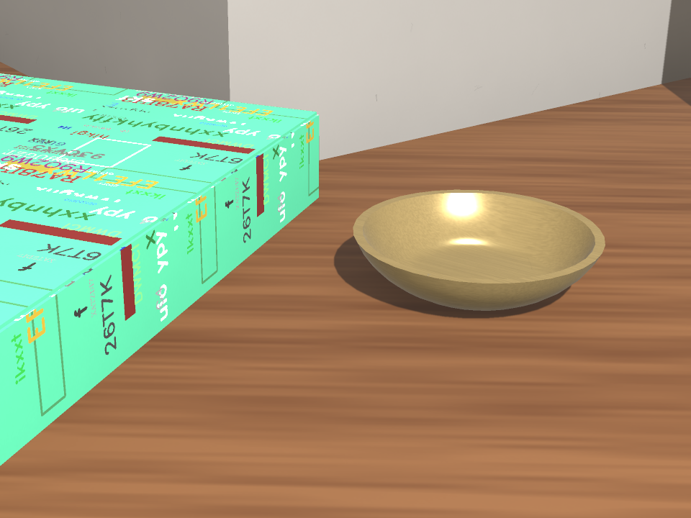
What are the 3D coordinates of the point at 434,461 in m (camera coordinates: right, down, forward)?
(0.021, 0.048, 0.282)

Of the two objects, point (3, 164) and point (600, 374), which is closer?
point (600, 374)

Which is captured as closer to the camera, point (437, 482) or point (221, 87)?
point (437, 482)

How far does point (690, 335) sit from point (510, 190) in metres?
0.129

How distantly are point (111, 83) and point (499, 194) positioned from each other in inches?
8.39

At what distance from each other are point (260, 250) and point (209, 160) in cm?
3.7

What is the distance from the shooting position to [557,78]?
1.845ft

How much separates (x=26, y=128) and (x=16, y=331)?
0.154 m

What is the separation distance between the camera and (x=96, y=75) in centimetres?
54.4

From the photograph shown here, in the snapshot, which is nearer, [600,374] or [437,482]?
[437,482]

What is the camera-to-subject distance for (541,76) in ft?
1.822

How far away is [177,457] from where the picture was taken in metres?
0.282

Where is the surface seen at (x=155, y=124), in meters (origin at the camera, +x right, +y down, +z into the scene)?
(-0.067, -0.047, 0.418)

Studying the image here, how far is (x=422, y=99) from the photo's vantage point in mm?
514

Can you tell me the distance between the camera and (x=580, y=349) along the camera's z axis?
337mm

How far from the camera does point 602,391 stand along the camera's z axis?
315 mm

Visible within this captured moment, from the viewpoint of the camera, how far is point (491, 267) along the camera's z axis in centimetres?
37.9
